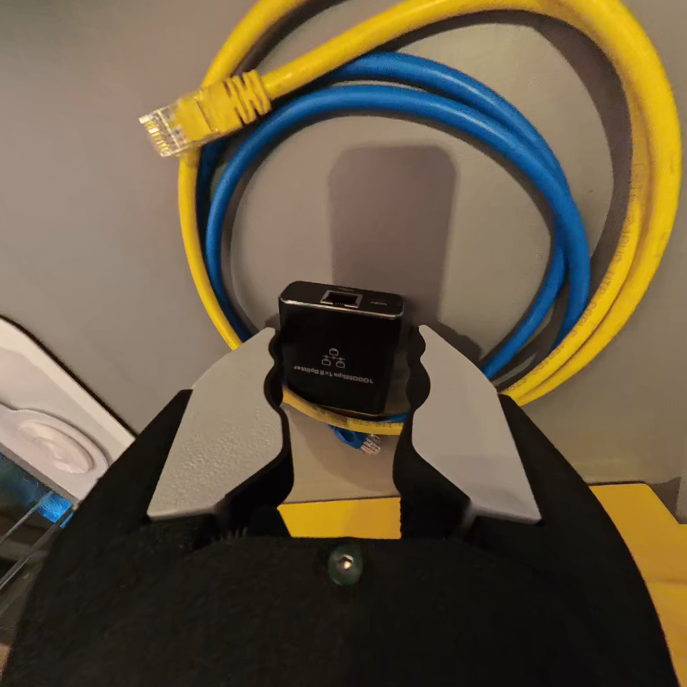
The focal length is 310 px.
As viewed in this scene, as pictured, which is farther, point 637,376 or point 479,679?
point 637,376

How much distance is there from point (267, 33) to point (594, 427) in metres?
0.215

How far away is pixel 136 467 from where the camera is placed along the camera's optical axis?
0.068 meters

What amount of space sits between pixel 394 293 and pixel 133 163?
12.3 cm

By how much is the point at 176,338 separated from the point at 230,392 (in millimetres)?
113

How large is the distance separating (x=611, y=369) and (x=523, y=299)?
5.5 centimetres

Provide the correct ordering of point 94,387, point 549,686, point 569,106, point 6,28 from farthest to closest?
point 94,387
point 6,28
point 569,106
point 549,686

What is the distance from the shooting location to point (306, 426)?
0.199 m

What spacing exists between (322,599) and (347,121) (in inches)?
5.18

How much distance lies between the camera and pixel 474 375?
9.7 cm

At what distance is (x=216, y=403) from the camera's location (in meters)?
0.086

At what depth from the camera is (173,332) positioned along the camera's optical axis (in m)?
0.178

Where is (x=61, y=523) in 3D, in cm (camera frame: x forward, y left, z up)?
(220.3, 202.2, -128.9)

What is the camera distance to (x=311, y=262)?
0.139 m

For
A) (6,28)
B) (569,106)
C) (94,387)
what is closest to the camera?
(569,106)

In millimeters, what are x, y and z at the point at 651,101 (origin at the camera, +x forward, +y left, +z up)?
(78, -79, 62)

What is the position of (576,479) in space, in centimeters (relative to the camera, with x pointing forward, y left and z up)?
(6.6, -5.1, -3.0)

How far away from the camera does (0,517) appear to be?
8.985 feet

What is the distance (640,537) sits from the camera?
145mm

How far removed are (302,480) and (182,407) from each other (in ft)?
0.571

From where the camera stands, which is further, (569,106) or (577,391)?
(577,391)

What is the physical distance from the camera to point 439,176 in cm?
11.1
